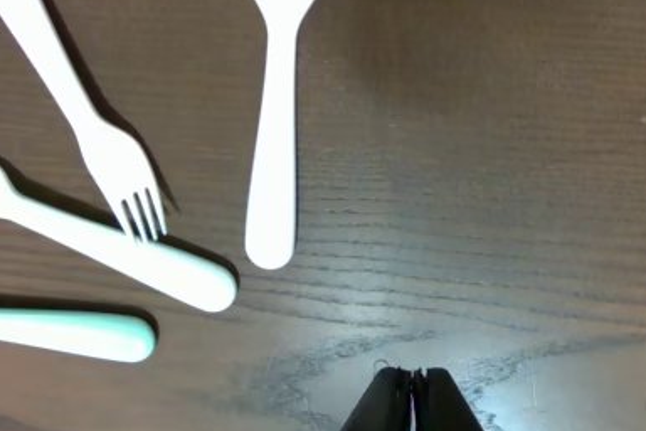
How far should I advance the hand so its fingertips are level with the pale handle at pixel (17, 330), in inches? 5.0 in
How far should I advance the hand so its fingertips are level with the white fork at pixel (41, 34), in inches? 6.5 in
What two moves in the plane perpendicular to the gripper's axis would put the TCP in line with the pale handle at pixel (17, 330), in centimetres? left 17.9 cm; down 9.1 cm
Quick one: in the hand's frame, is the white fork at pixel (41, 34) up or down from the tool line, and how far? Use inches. up 1.4 in
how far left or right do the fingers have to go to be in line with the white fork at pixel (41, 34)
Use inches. left 6.0 in
